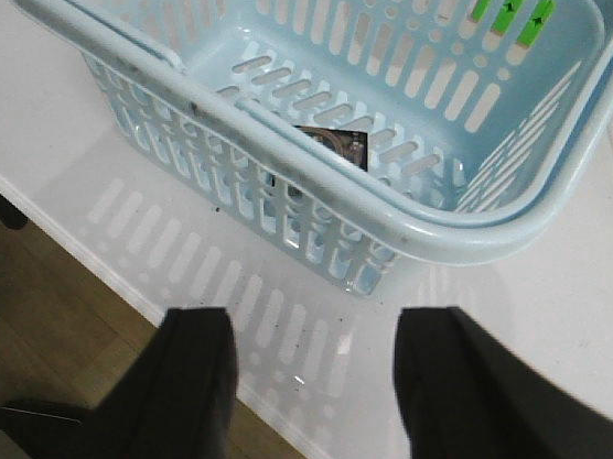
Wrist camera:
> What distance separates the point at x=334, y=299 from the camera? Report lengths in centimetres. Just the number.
40
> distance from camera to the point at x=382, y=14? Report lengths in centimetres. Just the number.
40
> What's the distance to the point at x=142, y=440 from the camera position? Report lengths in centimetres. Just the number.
8
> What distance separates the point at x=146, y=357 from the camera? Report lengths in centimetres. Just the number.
10
